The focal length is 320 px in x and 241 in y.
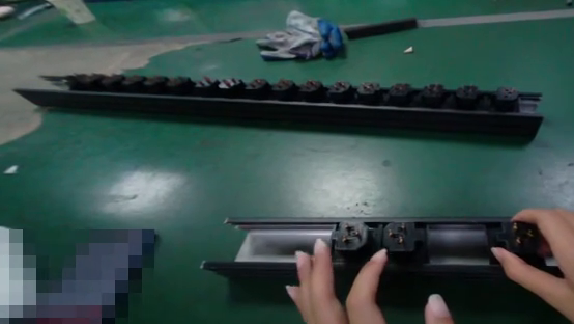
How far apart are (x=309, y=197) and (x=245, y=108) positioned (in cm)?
21.7

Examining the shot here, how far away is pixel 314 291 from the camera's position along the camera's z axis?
0.20 meters

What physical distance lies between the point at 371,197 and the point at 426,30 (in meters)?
0.54

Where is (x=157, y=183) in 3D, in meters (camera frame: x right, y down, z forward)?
(-0.153, 0.038, 0.484)

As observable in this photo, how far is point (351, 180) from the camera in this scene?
38.3cm

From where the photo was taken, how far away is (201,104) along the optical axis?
1.805 ft

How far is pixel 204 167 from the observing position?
48.3cm

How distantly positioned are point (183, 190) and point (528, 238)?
0.39m

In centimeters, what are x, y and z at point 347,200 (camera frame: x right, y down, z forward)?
(6.6, 5.7, 35.7)

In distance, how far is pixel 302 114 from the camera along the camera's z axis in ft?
1.53

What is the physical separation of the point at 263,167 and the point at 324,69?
29.7 centimetres

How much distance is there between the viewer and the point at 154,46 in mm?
927

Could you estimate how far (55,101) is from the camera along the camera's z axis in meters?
0.72

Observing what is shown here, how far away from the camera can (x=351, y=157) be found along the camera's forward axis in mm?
410

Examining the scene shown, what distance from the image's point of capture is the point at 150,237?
405mm

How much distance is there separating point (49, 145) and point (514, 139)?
692mm

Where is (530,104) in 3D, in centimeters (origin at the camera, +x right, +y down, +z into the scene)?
(30.6, -10.1, 35.0)

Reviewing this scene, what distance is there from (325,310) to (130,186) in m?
0.38
